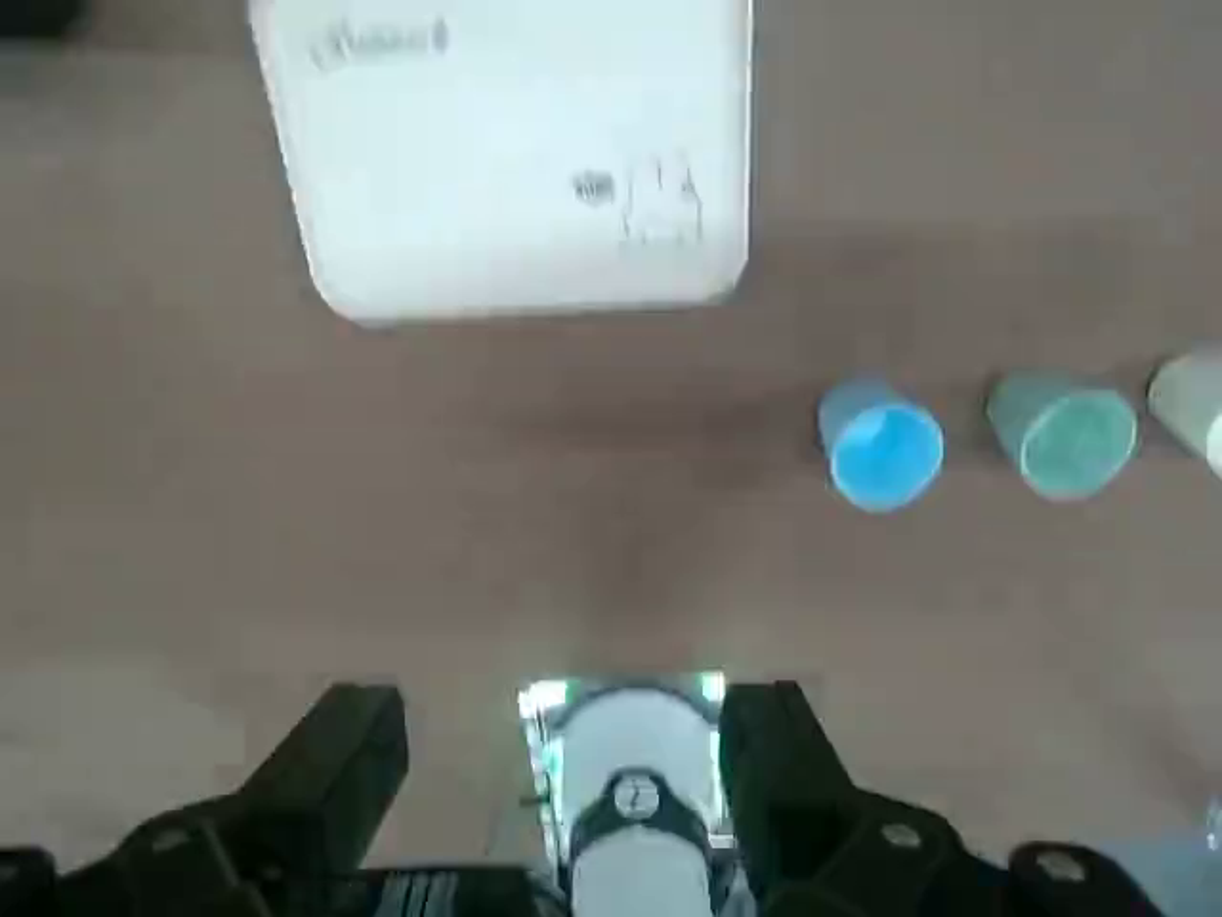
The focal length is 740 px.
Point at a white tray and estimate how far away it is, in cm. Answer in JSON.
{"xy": [478, 184], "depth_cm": 50.2}
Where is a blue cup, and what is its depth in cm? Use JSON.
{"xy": [879, 442], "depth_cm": 52.5}
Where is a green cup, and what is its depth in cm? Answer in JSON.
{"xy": [1060, 434], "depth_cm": 53.0}
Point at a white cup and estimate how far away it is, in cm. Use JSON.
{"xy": [1192, 407], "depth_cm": 52.1}
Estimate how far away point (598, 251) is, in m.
0.52
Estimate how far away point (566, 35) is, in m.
0.46
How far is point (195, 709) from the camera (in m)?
0.71
